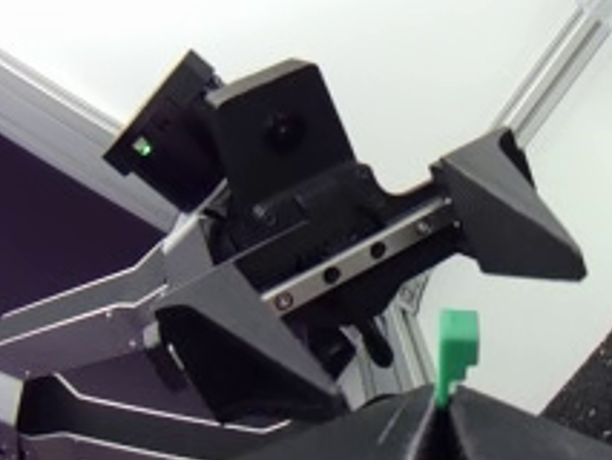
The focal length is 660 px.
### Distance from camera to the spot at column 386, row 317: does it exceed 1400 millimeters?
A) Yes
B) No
B

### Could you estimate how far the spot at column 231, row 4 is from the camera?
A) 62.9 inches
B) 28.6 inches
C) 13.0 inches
B

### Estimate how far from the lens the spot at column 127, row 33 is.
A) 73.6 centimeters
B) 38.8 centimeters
A

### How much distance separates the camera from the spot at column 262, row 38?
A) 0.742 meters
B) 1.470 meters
A

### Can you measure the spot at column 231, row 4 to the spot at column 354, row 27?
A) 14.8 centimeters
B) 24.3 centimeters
A

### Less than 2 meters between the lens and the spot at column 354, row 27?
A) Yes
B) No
A

